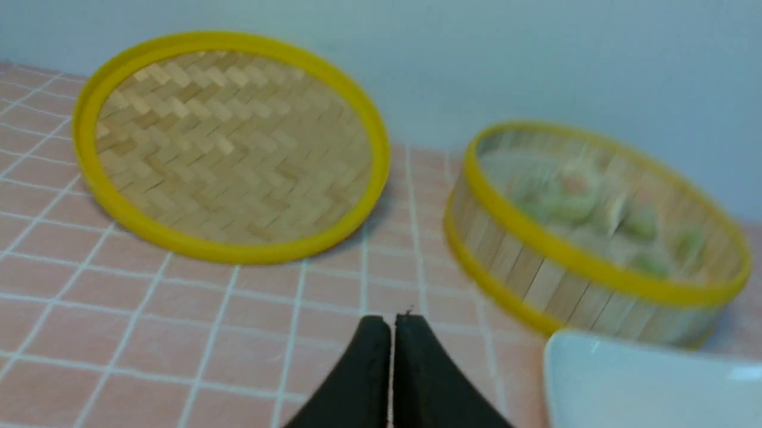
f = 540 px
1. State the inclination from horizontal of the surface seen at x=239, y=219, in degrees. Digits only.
5
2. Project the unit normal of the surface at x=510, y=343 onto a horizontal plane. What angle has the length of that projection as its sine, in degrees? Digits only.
0
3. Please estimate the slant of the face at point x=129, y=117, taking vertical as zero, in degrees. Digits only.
64
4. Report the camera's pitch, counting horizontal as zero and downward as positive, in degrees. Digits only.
31
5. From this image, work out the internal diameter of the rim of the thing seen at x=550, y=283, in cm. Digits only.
25.0
